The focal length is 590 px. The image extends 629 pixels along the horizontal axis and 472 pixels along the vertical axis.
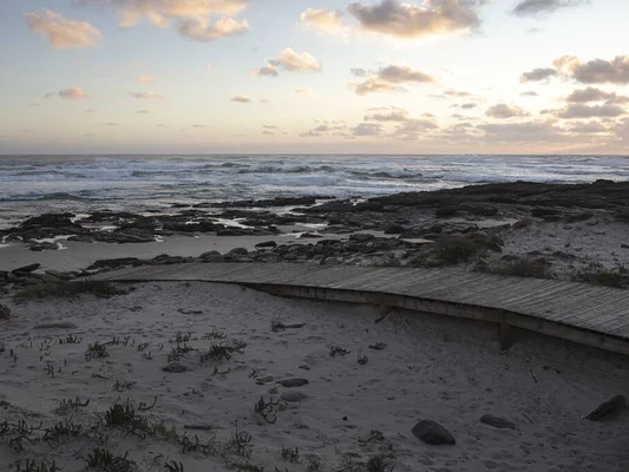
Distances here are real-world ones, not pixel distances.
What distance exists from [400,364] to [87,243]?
12.8 m

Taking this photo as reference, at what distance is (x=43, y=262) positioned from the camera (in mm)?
14158

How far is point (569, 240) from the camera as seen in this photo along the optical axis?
44.2 feet

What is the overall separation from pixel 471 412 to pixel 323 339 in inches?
91.9

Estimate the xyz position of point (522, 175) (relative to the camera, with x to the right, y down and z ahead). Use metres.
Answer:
(23.39, -6.84, 66.50)

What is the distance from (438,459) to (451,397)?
4.19ft

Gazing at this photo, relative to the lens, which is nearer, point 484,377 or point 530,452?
point 530,452

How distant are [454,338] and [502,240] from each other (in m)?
6.99

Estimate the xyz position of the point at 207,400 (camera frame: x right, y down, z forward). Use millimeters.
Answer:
(-956, 1467, 5292)

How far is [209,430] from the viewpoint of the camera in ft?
15.3

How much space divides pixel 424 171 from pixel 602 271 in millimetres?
65952

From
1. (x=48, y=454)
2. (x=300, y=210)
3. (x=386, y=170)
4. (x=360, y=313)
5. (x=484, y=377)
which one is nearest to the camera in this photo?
(x=48, y=454)

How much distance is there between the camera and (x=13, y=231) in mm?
18604

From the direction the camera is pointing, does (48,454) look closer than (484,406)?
Yes

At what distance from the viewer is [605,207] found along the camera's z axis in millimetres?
24494

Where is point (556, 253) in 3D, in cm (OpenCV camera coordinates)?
(487, 34, 1188)

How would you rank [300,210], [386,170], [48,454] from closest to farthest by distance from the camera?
[48,454] < [300,210] < [386,170]

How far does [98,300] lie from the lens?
8.84 meters

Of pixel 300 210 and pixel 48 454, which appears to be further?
pixel 300 210

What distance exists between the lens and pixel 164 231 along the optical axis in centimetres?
1916

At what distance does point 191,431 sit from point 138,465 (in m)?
0.79

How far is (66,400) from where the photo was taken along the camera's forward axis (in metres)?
4.89

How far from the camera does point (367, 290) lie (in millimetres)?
7922
